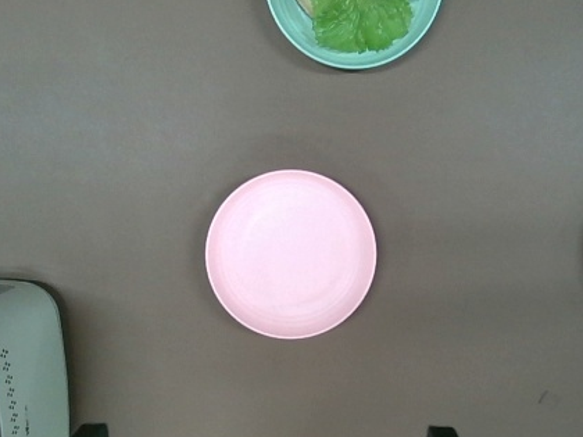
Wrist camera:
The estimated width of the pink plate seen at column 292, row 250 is 19.9 cm.
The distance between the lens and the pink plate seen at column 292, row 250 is 65.0 cm.
